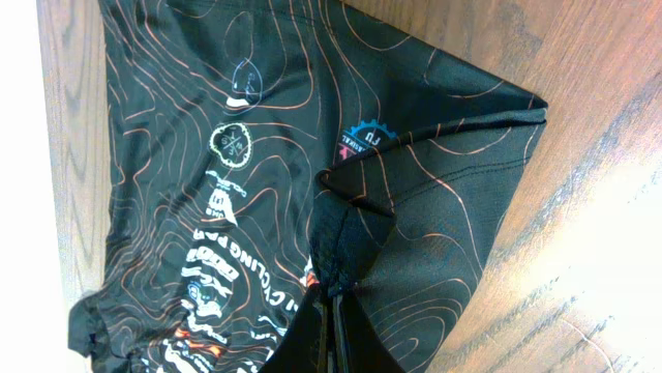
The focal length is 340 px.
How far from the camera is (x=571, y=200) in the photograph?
0.523 ft

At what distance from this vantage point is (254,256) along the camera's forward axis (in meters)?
0.289

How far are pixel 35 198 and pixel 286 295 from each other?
1.509ft

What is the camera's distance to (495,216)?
0.179 meters

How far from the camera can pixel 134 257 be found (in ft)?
1.323

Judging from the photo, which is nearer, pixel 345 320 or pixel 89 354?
pixel 345 320

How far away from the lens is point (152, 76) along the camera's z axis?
0.306 meters

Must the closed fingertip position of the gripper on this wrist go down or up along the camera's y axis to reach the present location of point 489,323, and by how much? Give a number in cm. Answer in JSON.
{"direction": "down", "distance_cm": 4.6}

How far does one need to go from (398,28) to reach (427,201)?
0.314 feet

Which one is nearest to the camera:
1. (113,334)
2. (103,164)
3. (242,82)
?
(242,82)

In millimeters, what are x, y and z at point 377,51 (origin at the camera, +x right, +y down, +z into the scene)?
(28, -77, 192)

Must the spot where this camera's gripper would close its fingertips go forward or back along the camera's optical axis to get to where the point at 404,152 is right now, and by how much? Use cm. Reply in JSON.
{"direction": "forward", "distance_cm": 8.9}

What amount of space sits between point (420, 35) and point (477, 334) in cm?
17.5

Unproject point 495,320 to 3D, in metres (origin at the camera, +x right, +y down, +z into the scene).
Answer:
(0.097, 0.078, 0.192)

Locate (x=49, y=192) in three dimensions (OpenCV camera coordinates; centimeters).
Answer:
(-42.3, 1.1, 50.5)

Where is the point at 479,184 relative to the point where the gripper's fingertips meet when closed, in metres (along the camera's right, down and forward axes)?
(0.079, -0.035, 0.080)

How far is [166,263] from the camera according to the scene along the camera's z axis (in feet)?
1.220

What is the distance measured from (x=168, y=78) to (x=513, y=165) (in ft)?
0.917

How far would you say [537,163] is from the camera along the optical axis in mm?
163

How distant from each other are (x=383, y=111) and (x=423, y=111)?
0.024 m

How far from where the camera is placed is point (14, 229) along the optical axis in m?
0.490

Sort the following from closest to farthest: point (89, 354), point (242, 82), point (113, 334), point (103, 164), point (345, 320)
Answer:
point (345, 320) → point (242, 82) → point (103, 164) → point (113, 334) → point (89, 354)

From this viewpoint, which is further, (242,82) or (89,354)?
(89,354)

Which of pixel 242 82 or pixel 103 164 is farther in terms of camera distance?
pixel 103 164

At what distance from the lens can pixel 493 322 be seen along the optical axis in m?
0.193

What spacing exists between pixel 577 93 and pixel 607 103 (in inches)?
0.47

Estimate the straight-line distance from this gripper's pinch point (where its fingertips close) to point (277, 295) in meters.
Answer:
0.202
